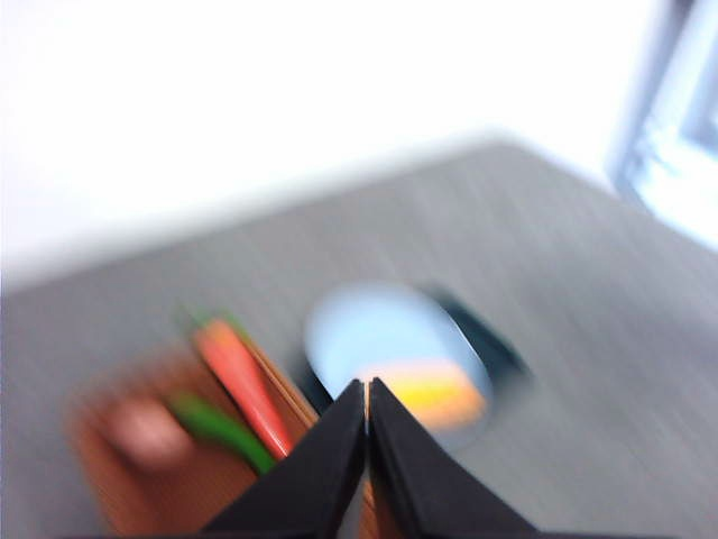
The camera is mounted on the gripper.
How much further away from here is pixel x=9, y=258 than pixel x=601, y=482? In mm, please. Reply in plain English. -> In this image, pixel x=9, y=258 is behind pixel x=601, y=482 by roughly 147mm.
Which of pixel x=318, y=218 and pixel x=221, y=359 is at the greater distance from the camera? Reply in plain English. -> Between pixel x=318, y=218 and pixel x=221, y=359, the object deeper in the scene is pixel x=318, y=218.
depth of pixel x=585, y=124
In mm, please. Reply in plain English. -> The photo places pixel x=585, y=124 at a depth of 1416mm.
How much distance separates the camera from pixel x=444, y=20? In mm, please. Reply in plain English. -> The distance between the lens and pixel x=444, y=20 is 946mm.
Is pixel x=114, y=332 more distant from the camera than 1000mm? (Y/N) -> N.
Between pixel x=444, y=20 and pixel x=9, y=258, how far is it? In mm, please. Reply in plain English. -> The direct distance between pixel x=9, y=258 and pixel x=444, y=20 works out to 810mm.
